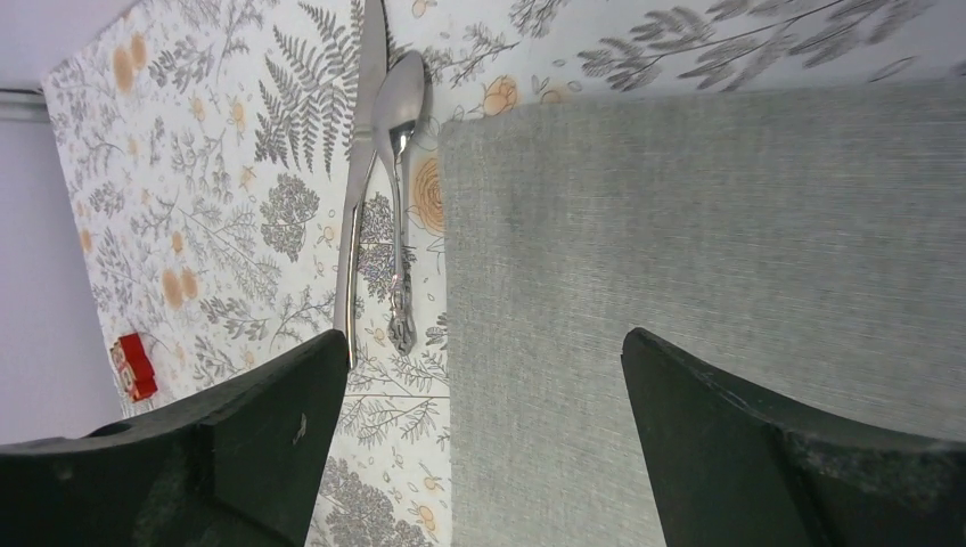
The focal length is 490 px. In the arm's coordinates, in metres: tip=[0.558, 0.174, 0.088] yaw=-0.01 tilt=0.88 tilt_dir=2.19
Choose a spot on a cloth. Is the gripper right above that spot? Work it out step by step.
Cloth: at (739, 222)
Spot straight below the gripper: (594, 290)
Offset right in the image ≈ 0.055 m
Offset up in the image ≈ 0.032 m
Image right, in the arm's axes = (cos(yaw), sin(yaw)) = (cos(-0.01), sin(-0.01)) = (1.000, -0.010)
Image up, in the arm's axes = (-sin(yaw), cos(yaw)) = (0.010, 1.000)
Move = offset right × image right + offset up × image up = 0.055 × (1.000, -0.010) + 0.032 × (0.010, 1.000) = (0.055, 0.031) m
Goal = tip + move = (0.558, 0.174) + (0.055, 0.031) = (0.613, 0.205) m
Length of the move = √(0.055² + 0.031²) = 0.063 m
Lined up (within 0.02 m)? 0.063 ≥ 0.02, so no
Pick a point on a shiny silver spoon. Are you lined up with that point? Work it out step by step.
Shiny silver spoon: at (396, 108)
Spot straight below the gripper: (594, 290)
Offset right in the image ≈ -0.100 m
Offset up in the image ≈ 0.082 m
Image right, in the arm's axes = (cos(yaw), sin(yaw)) = (cos(-0.01), sin(-0.01)) = (1.000, -0.010)
Image up, in the arm's axes = (-sin(yaw), cos(yaw)) = (0.010, 1.000)
Move = offset right × image right + offset up × image up = -0.100 × (1.000, -0.010) + 0.082 × (0.010, 1.000) = (-0.099, 0.083) m
Goal = tip + move = (0.558, 0.174) + (-0.099, 0.083) = (0.459, 0.257) m
Length of the move = √((-0.099)² + 0.083²) = 0.129 m
Lined up (within 0.02 m)? 0.129 ≥ 0.02, so no
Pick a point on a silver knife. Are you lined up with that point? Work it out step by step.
Silver knife: at (363, 97)
Spot straight below the gripper: (594, 290)
Offset right in the image ≈ -0.134 m
Offset up in the image ≈ 0.092 m
Image right, in the arm's axes = (cos(yaw), sin(yaw)) = (cos(-0.01), sin(-0.01)) = (1.000, -0.010)
Image up, in the arm's axes = (-sin(yaw), cos(yaw)) = (0.010, 1.000)
Move = offset right × image right + offset up × image up = -0.134 × (1.000, -0.010) + 0.092 × (0.010, 1.000) = (-0.133, 0.093) m
Goal = tip + move = (0.558, 0.174) + (-0.133, 0.093) = (0.425, 0.267) m
Length of the move = √((-0.133)² + 0.093²) = 0.162 m
Lined up (within 0.02 m)? 0.162 ≥ 0.02, so no
